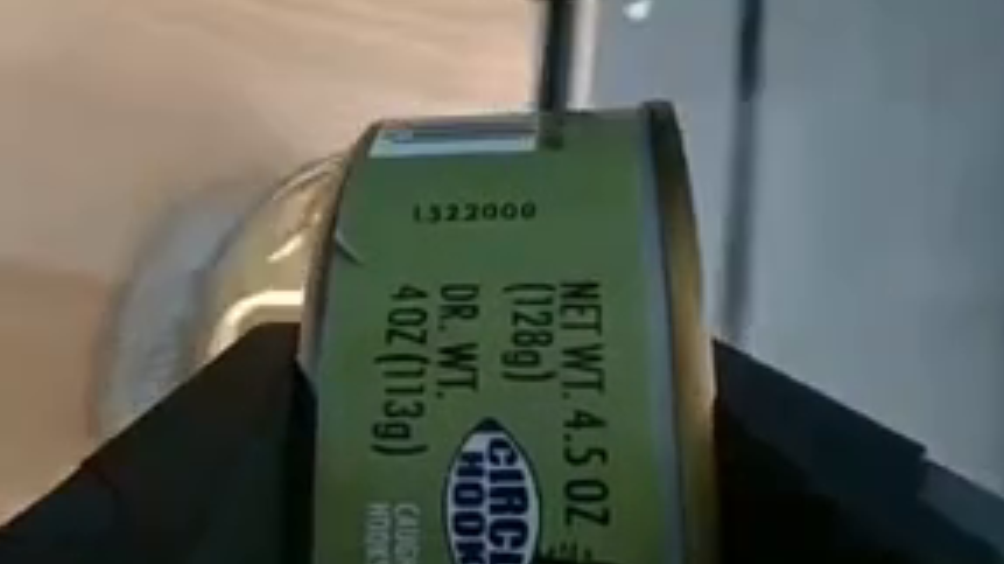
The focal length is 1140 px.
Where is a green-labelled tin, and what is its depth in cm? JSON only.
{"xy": [515, 432], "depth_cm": 8.2}
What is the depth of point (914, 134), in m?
2.179
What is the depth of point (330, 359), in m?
0.087
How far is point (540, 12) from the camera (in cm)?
27.1
